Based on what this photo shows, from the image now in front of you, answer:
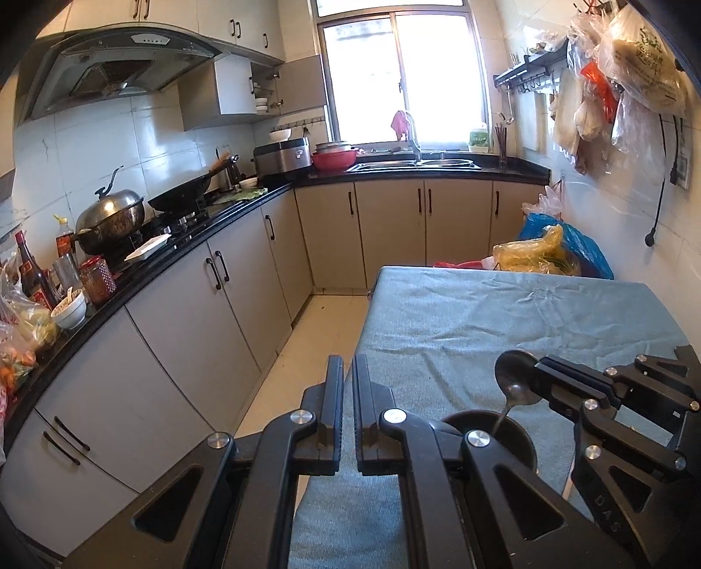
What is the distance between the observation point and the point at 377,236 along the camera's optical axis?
1.507 metres

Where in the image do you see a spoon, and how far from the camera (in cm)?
(515, 379), 13.4 cm

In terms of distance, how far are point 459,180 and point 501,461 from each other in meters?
1.413

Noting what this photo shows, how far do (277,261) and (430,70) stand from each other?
1696mm

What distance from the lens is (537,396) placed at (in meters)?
0.121

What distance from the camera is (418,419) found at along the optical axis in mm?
76

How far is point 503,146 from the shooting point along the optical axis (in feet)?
4.535

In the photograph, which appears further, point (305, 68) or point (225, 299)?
point (305, 68)

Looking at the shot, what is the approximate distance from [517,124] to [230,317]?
79.00 inches

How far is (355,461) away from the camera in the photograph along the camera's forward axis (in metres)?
0.225

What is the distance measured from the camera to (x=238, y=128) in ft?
5.284

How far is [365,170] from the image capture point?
1.360 m

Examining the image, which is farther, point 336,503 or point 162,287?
point 162,287

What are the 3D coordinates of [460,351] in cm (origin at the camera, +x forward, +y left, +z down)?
(33.3, -15.0, 7.8)

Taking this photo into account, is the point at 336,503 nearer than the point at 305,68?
Yes

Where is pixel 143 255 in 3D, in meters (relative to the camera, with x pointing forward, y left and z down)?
(0.631, 0.615, -0.113)

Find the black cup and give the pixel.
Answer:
(522, 443)

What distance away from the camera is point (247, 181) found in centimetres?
142.3

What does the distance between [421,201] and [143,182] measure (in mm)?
1448
